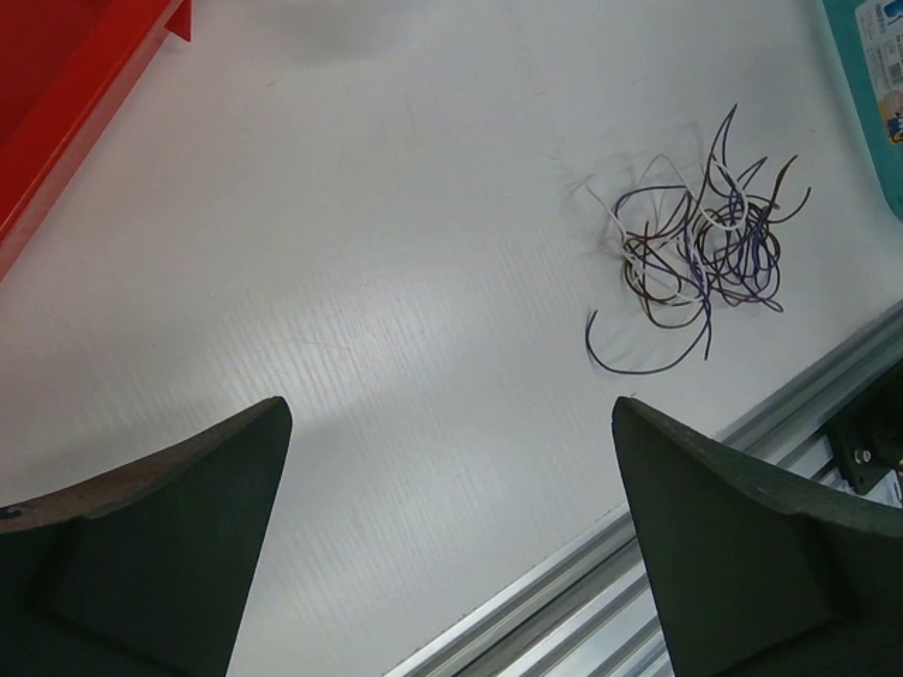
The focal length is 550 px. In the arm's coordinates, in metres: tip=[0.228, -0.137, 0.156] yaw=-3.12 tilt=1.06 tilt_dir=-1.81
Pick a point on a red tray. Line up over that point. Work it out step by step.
Red tray: pixel (67, 88)
Going straight down, the gripper lands at: (309, 416)
Error right in the image ≈ -0.099 m
Error up in the image ≈ 0.107 m
Image right, in the arm's axes = (cos(yaw), sin(yaw)) = (cos(-3.12), sin(-3.12)) = (-1.000, -0.022)
Image up, in the arm's axes = (-sin(yaw), cos(yaw)) = (0.022, -1.000)
Move = error right × image right + error up × image up = -0.099 × (-1.000, -0.022) + 0.107 × (0.022, -1.000) = (0.101, -0.105) m
Goal = tip + move = (0.228, -0.137) + (0.101, -0.105) = (0.329, -0.242) m
Distance to move = √(0.101² + (-0.105)²) = 0.146 m
Lined up already (within 0.02 m)? 0.146 ≥ 0.02, so no
